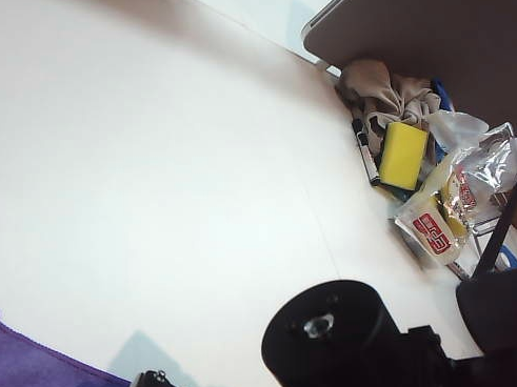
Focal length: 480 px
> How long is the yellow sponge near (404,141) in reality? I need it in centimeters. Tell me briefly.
It's 10.5 centimeters long.
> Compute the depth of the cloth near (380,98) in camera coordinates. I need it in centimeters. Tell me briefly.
Approximately 85.4 centimeters.
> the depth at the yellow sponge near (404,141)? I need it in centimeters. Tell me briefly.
Somewhere near 81.8 centimeters.
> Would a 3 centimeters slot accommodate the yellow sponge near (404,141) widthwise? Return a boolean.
false
